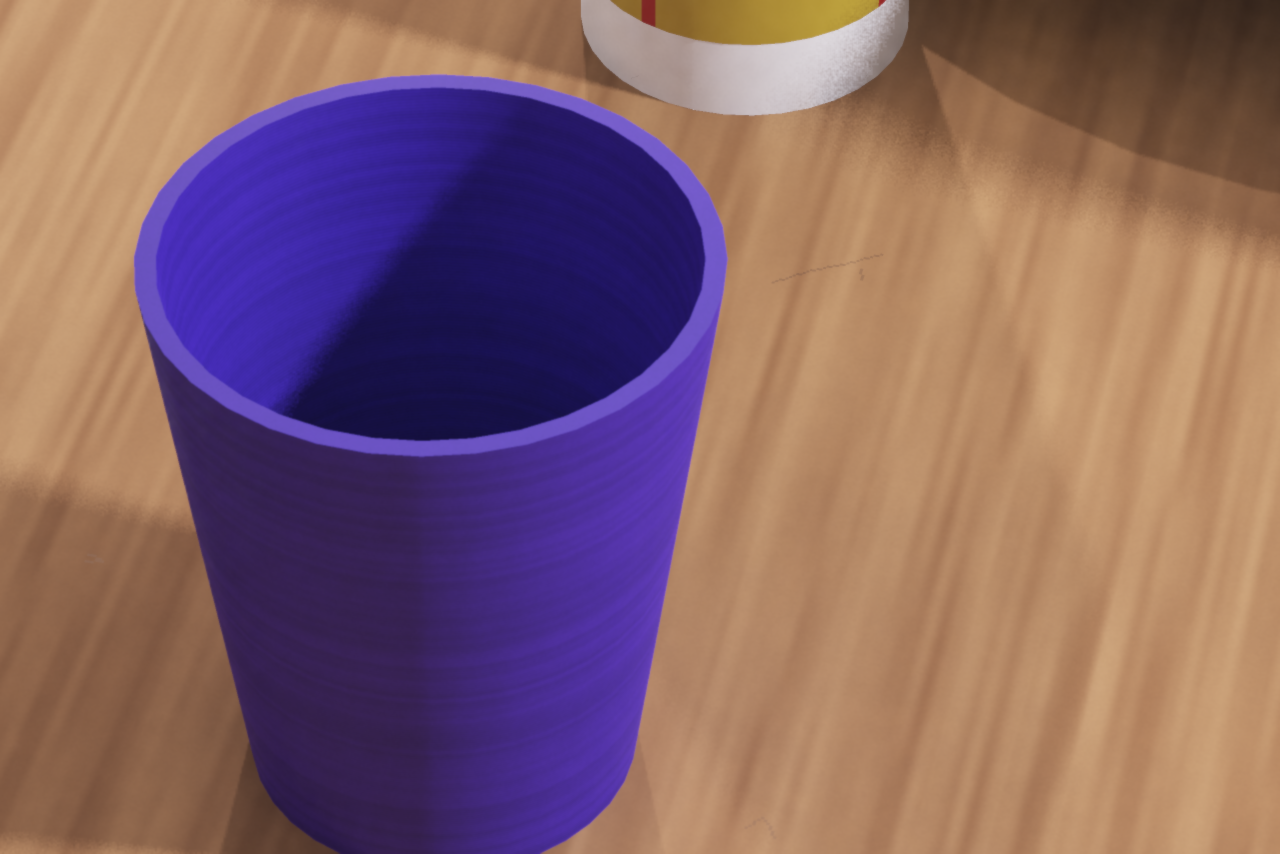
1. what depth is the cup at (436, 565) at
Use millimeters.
Roughly 742 millimetres.
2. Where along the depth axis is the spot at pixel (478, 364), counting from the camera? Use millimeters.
Roughly 809 millimetres.
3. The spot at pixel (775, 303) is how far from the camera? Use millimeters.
Roughly 890 millimetres.
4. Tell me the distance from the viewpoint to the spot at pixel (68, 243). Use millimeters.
Roughly 901 millimetres.
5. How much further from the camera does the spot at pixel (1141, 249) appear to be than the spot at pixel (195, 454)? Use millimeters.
Roughly 150 millimetres.
